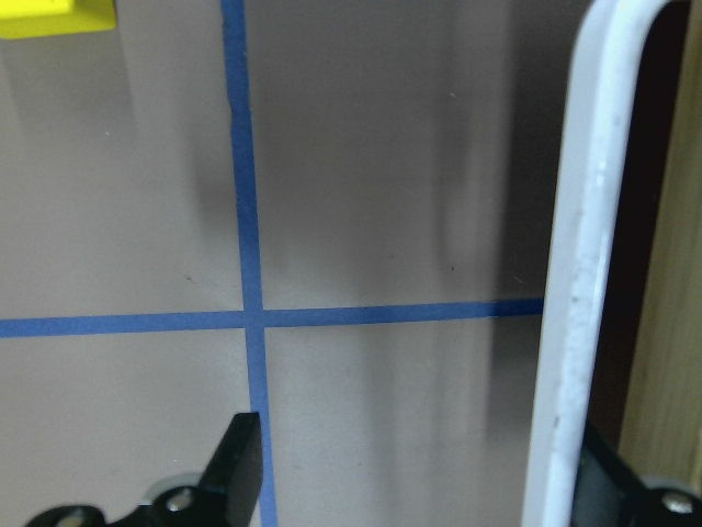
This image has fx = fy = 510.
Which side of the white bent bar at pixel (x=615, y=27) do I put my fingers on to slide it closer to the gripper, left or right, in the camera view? right
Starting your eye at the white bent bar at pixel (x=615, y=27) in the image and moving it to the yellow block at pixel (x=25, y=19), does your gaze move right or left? left
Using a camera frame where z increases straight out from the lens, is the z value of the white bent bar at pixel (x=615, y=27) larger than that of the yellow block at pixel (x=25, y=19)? no
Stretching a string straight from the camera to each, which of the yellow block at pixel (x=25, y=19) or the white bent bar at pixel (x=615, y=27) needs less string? the white bent bar
